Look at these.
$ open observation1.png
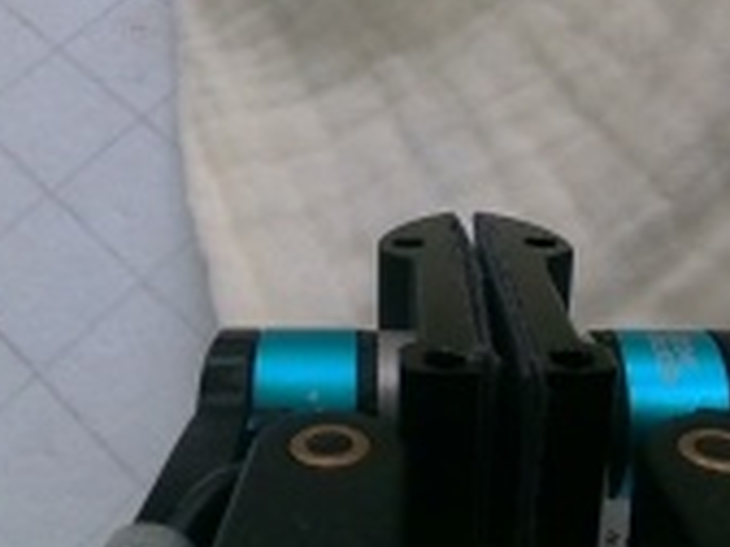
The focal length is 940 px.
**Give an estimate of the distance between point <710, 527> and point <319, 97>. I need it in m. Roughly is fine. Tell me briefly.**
Just about 0.10m.

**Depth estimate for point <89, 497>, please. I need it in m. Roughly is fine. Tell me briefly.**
0.13m, roughly.

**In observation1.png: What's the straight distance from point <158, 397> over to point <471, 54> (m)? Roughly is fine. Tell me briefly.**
Approximately 0.07m.

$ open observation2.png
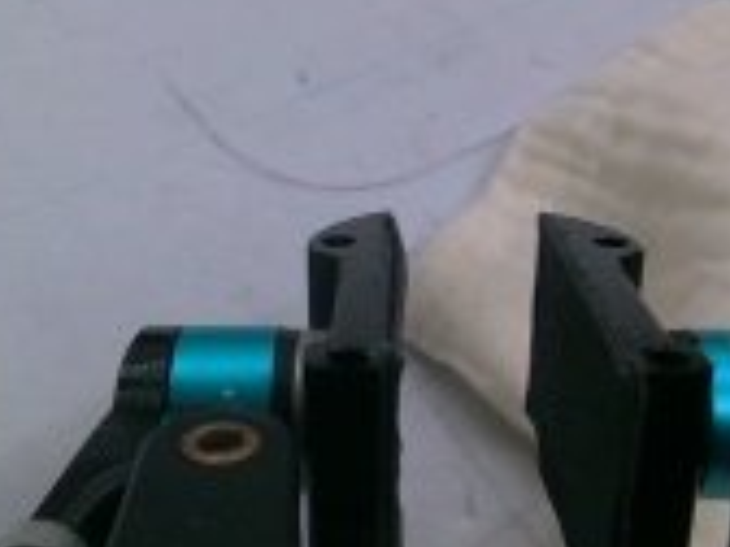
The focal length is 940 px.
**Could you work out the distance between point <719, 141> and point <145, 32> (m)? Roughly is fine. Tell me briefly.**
Looks like 0.11m.

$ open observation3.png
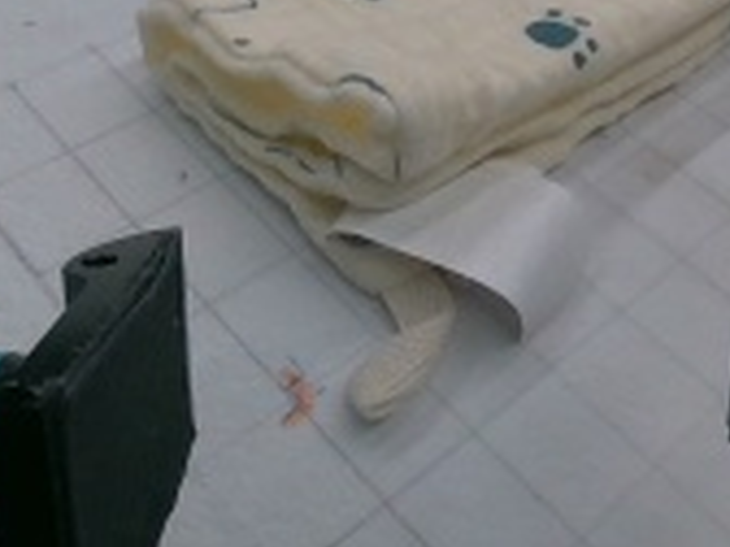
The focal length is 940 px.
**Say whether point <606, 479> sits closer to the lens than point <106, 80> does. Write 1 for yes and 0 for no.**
1

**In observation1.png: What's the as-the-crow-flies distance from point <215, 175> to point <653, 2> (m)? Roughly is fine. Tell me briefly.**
Looks like 0.07m.

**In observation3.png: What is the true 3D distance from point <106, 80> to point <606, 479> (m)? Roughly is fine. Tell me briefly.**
They're about 0.13m apart.

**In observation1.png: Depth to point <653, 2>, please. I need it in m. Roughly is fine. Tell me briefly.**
That's 0.14m.

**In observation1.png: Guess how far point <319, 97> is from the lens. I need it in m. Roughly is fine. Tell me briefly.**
About 0.15m.

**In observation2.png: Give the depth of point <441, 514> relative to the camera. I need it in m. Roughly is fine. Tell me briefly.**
Point <441, 514> sits about 0.13m away.

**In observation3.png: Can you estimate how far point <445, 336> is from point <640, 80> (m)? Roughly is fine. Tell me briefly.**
0.08m

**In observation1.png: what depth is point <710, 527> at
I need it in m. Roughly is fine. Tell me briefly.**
I'd estimate 0.06m.

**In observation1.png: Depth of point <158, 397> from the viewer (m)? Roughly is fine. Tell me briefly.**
It's roughly 0.13m from the lens.

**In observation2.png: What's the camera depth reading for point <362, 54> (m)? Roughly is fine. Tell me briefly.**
Looks like 0.18m.

